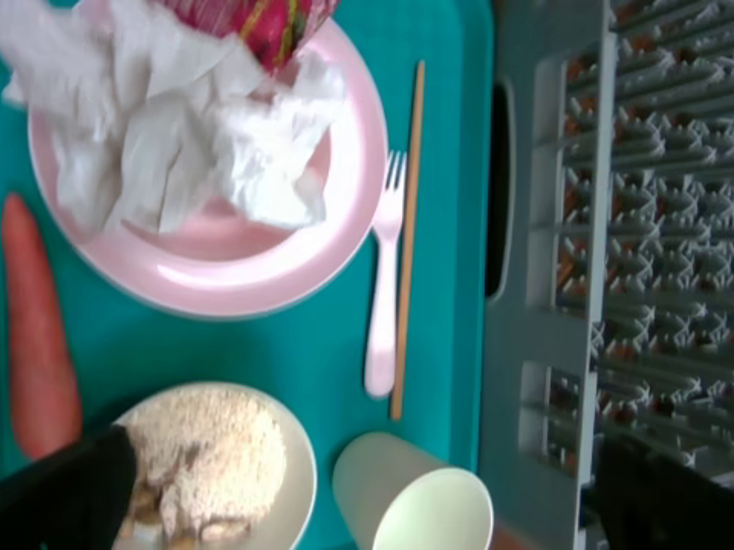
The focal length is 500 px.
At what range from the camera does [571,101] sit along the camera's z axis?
0.967ft

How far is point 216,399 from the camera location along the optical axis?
269 mm

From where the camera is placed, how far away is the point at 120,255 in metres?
0.253

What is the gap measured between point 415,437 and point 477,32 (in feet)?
0.932

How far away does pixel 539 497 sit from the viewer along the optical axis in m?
0.313

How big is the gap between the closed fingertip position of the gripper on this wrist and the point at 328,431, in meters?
0.239

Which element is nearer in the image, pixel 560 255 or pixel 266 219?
pixel 266 219

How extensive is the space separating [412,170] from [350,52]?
8.3 cm

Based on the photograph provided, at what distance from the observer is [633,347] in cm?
41.5

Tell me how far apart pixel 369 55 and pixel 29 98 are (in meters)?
0.200

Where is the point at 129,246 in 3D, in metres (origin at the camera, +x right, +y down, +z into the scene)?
(-0.122, -0.015, 0.255)

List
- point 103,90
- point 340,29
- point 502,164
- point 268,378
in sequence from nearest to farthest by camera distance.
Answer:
point 103,90 → point 340,29 → point 268,378 → point 502,164

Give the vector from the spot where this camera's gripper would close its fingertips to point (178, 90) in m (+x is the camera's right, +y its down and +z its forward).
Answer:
(-0.069, -0.102, 0.087)

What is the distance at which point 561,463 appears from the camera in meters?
0.299

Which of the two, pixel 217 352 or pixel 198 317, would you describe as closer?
pixel 198 317

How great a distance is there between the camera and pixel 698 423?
0.449 metres

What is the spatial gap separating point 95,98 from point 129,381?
155mm

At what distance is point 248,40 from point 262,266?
12.1 centimetres

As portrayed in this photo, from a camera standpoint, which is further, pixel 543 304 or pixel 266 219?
pixel 543 304

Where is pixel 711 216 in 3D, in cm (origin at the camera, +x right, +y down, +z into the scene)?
(30.9, -5.3, 44.1)

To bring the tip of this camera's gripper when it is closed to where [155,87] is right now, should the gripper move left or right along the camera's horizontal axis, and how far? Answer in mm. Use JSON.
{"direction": "left", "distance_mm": 76}

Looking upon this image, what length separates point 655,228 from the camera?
16.27 inches

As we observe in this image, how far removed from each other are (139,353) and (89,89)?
0.146 metres

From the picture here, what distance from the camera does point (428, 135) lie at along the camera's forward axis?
0.337 meters

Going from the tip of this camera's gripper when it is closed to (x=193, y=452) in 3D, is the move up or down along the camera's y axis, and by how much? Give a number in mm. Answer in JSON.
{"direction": "down", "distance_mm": 63}

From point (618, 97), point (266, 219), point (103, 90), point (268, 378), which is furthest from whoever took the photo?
point (618, 97)

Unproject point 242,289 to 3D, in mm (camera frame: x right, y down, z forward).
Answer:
(-70, 8, 282)
